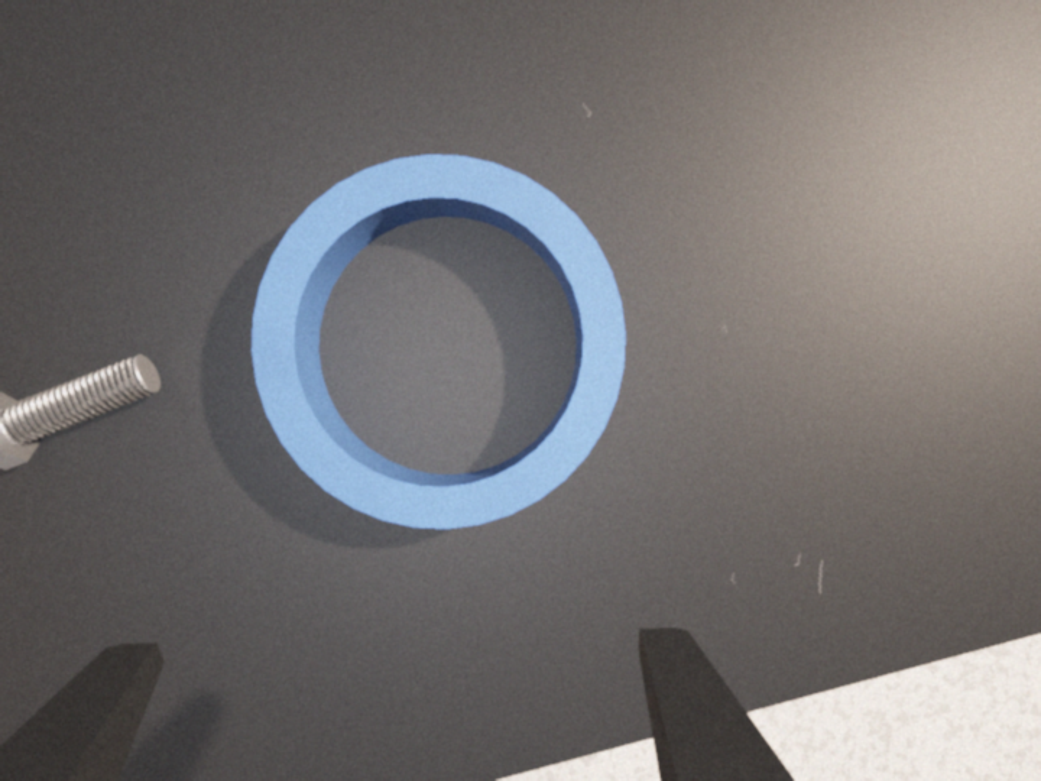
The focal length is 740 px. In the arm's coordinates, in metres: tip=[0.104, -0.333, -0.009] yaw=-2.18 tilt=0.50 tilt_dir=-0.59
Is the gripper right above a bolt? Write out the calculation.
Bolt: at (71, 405)
Spot straight below the gripper: (454, 522)
Error right in the image: about -0.106 m
Error up in the image: about 0.033 m
Image right, in the arm's axes = (cos(yaw), sin(yaw)) = (cos(-2.18), sin(-2.18)) = (-0.572, -0.820)
Image up, in the arm's axes = (-sin(yaw), cos(yaw)) = (0.820, -0.572)
Move = error right * image right + error up * image up = -0.106 * (-0.572, -0.820) + 0.033 * (0.820, -0.572) = (0.088, 0.068) m
Target = tip + move = (0.104, -0.333) + (0.088, 0.068) = (0.192, -0.265) m
Length of the move = sqrt(0.088^2 + 0.068^2) = 0.111 m
Lined up (within 0.02 m)? 0.111 >= 0.02, so no
